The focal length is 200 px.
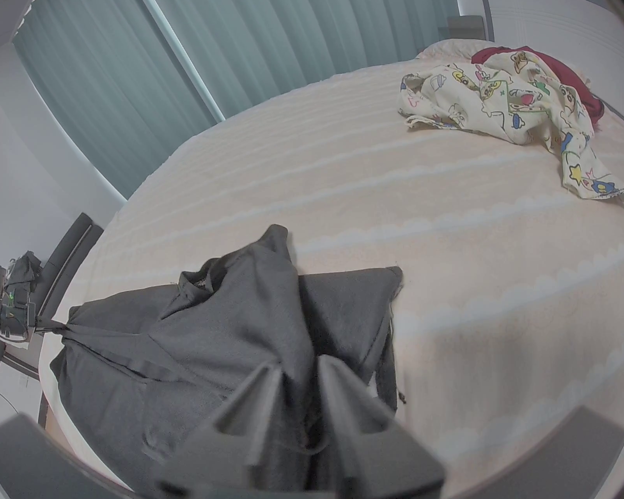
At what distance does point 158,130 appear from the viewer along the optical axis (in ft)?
4.04

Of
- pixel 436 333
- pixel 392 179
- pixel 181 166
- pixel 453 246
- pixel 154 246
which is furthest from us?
pixel 181 166

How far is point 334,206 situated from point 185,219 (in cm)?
26.7

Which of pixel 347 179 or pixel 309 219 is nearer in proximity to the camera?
pixel 309 219

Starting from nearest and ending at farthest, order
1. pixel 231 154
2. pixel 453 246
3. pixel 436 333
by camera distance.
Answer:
pixel 436 333, pixel 453 246, pixel 231 154

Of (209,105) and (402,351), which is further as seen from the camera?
(209,105)

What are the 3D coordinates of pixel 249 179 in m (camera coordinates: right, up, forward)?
(-0.103, 0.118, 0.321)

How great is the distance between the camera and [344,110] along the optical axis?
40.7 cm

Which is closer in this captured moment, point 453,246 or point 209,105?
point 453,246

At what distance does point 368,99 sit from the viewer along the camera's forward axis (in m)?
0.42

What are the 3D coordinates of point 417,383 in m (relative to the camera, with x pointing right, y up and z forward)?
(0.062, -0.076, 0.097)

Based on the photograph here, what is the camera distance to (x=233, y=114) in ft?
4.06

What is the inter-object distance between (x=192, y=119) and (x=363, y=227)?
171.1 cm

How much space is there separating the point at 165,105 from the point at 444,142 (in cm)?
180.7

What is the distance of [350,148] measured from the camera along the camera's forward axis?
0.911 feet

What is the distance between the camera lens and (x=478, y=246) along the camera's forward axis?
0.438 ft

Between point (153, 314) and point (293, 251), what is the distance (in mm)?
240

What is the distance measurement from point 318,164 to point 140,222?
49.0cm

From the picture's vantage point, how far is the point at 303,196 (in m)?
0.24

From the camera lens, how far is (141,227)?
0.40m

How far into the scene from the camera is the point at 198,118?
1222mm

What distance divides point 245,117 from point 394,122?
0.75m

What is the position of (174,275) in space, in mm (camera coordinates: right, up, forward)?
(-185, -35, 234)
